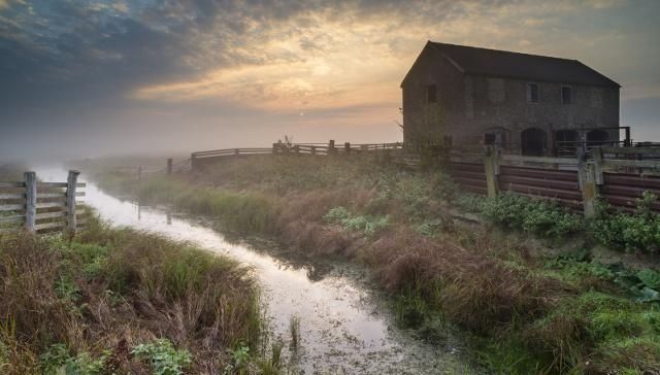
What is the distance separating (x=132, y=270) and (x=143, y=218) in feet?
40.5

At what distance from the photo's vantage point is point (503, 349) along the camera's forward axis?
222 inches

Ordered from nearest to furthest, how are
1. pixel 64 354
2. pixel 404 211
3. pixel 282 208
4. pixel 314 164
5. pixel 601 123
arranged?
pixel 64 354 < pixel 404 211 < pixel 282 208 < pixel 314 164 < pixel 601 123

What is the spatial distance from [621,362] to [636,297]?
2402 millimetres

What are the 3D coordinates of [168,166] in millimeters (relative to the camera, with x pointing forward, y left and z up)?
(32188, 13580, 1779)

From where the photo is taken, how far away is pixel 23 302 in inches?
199

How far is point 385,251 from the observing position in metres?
9.48

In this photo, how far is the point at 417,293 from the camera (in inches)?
305

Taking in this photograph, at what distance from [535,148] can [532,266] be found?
22326 millimetres

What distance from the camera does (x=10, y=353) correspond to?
404cm

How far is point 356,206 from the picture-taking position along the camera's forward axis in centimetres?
1392

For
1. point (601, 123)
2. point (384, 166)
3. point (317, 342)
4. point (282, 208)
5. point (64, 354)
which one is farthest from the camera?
point (601, 123)

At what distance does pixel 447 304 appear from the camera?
269 inches

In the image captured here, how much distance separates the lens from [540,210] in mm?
9859

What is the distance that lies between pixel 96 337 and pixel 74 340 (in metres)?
0.32

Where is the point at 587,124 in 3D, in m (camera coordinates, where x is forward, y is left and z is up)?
(29.09, -19.57, 4.82)

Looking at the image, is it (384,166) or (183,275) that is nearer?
(183,275)

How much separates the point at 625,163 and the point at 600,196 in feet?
3.12

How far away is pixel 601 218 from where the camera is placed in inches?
343

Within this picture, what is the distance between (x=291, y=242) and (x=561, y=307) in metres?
8.47

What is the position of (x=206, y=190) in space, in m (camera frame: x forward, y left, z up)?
(22.34, 7.20, -0.15)

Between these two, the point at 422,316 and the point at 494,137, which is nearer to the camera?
the point at 422,316

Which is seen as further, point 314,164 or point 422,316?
point 314,164
